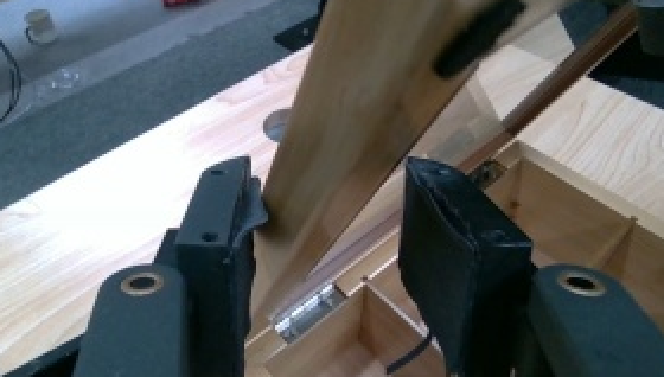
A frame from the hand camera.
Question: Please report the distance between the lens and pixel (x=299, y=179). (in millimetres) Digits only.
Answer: 85

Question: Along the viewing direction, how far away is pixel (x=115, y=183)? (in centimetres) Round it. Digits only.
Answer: 41

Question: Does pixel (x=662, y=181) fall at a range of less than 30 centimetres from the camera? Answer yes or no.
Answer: No.

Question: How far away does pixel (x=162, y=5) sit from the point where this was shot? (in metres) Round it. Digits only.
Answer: 1.93

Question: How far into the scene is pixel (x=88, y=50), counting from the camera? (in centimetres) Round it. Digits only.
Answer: 171

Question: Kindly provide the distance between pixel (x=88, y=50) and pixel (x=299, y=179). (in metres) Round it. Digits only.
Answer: 1.89

